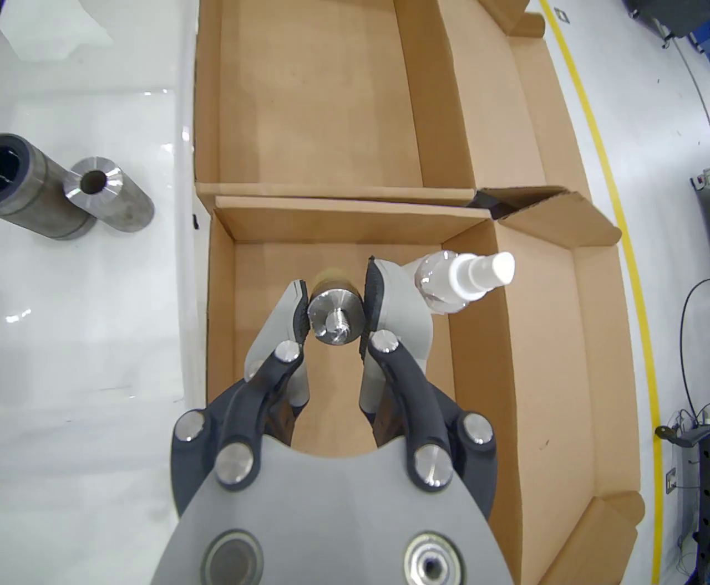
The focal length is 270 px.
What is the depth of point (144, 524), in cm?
19.0
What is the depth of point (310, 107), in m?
0.265
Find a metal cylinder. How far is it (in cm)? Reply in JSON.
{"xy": [95, 183], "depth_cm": 17.6}
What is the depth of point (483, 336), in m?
0.227
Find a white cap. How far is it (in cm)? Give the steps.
Pixel: (474, 275)
Endpoints: (449, 278), (513, 275)
Span in the image = sqrt((513 - 449)^2 + (278 - 275)^2) = 64 px
Actual span ≈ 3.1 cm
Depth = focal length * actual span / span in the image = 270 * 3.1 / 64 = 13.1 cm
